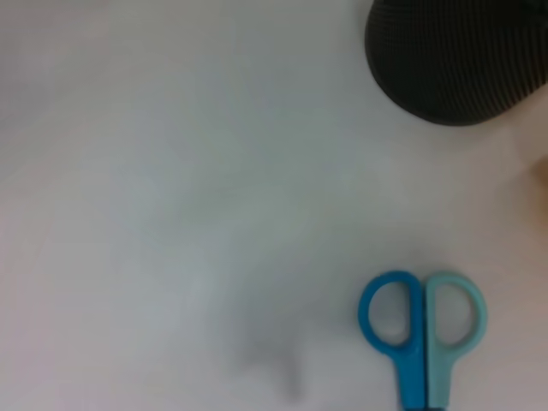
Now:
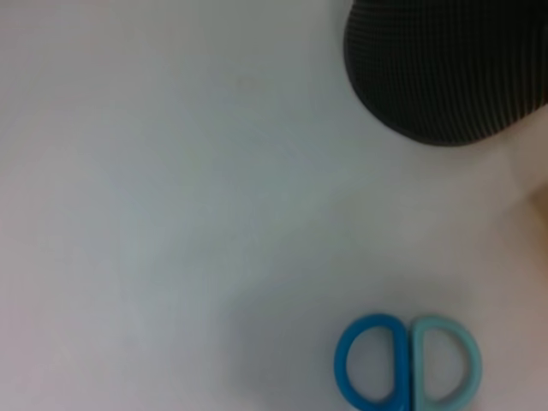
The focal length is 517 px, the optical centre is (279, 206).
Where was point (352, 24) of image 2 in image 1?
[371, 20]
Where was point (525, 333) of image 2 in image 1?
[526, 288]
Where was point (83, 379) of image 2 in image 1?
[147, 325]
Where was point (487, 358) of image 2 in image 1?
[492, 309]
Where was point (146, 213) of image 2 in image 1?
[196, 187]
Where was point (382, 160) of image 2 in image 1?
[398, 139]
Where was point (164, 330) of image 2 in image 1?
[214, 285]
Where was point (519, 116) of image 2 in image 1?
[517, 99]
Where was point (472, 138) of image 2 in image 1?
[477, 118]
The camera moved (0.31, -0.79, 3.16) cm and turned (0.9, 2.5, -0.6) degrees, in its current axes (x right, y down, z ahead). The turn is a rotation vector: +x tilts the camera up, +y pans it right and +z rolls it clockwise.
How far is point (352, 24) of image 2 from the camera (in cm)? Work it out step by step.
Same point in image 1: (371, 20)
Lens distortion: small
Without the rotation = (371, 20) rotated by (-0.9, -2.5, 0.6) degrees = (349, 31)
Disparity in y = 31 - 24 = 7 px, too small to triangulate
Depth ≈ 19.2 cm
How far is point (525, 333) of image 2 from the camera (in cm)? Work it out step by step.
Same point in image 1: (526, 288)
Lens distortion: small
Without the rotation = (526, 288) rotated by (-0.9, -2.5, 0.6) degrees = (499, 297)
Disparity in y = 297 - 333 = -36 px
Pixels from centre = 297 - 206 = 91 px
Depth = (focal length × move down - pixels from centre × move ahead) / disparity = (517 × (-0.79) - 91 × 3.16) / (-36) = (-408.43 - 287.56) / (-36) = -695.99 / (-36) = 19.3 cm
